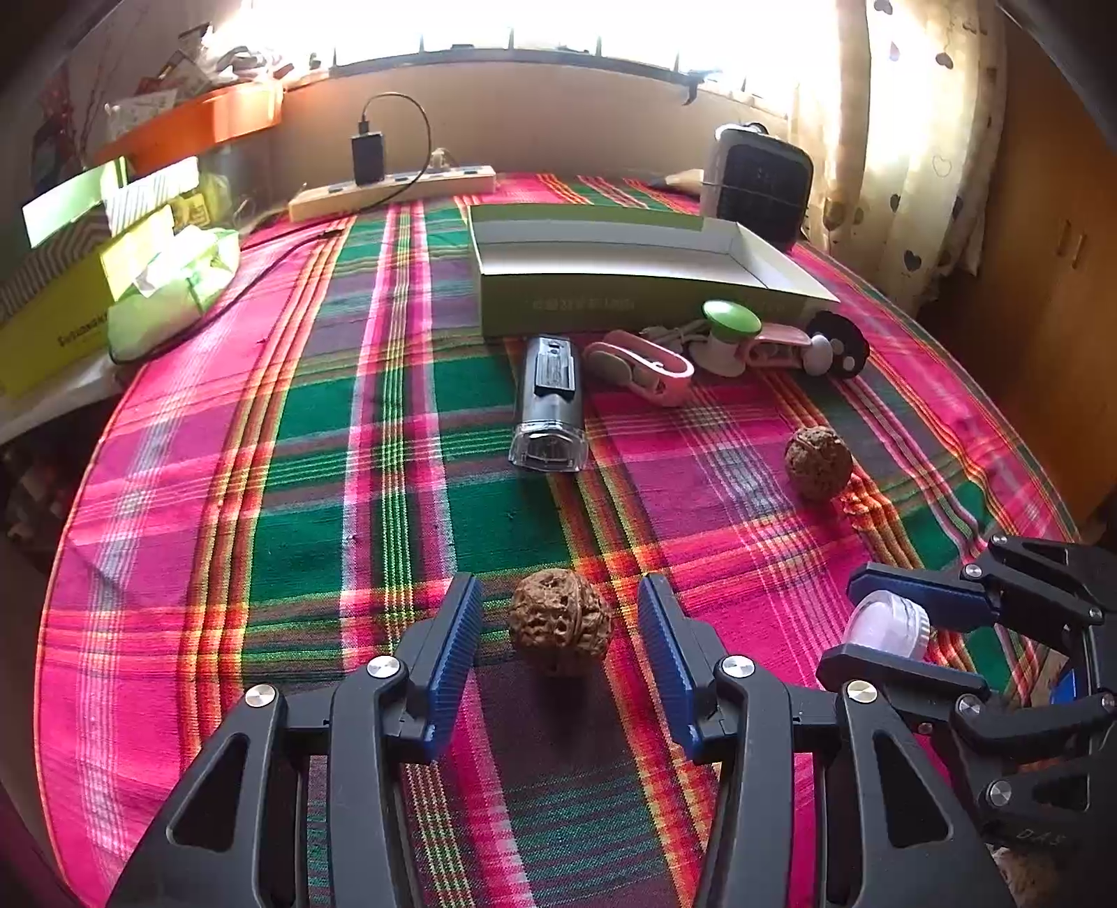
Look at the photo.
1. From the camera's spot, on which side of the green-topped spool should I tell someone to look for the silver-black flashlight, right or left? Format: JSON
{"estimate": "left"}
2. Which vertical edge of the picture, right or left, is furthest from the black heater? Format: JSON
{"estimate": "left"}
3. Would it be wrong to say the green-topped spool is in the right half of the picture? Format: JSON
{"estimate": "no"}
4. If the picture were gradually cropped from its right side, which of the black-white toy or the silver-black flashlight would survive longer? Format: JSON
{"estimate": "the silver-black flashlight"}
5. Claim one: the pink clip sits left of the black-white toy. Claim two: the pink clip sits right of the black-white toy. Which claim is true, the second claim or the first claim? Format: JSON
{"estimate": "the first claim"}
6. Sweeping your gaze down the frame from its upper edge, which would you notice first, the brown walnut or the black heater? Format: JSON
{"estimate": "the black heater"}
